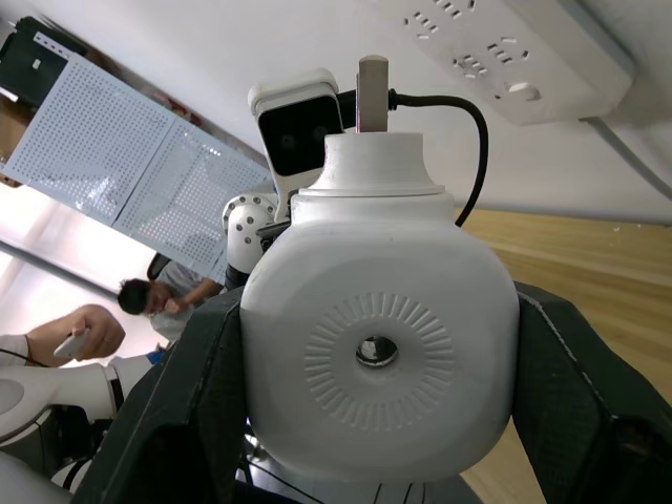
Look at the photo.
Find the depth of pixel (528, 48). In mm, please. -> 211 mm.
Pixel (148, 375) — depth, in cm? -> 6.8 cm.
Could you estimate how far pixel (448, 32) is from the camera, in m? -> 0.233 m.
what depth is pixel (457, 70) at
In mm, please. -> 265 mm.
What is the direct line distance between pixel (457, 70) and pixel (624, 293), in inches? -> 9.8 in.
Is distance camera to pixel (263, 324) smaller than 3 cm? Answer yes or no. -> No.
